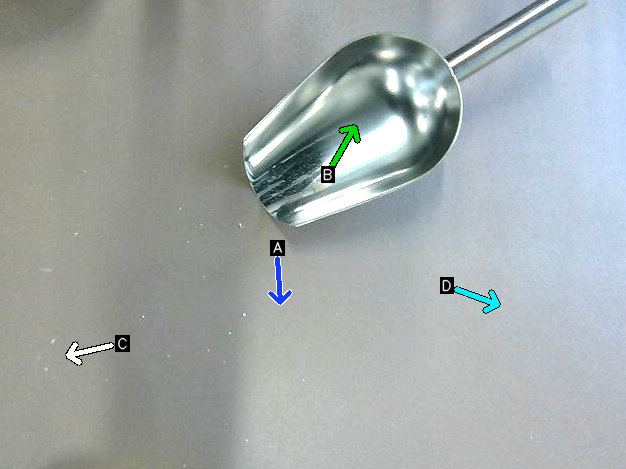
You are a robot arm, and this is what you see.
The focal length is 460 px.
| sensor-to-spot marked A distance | 326 mm |
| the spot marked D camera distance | 328 mm |
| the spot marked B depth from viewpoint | 306 mm |
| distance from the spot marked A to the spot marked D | 154 mm |
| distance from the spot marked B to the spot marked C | 252 mm |
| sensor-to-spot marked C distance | 323 mm |
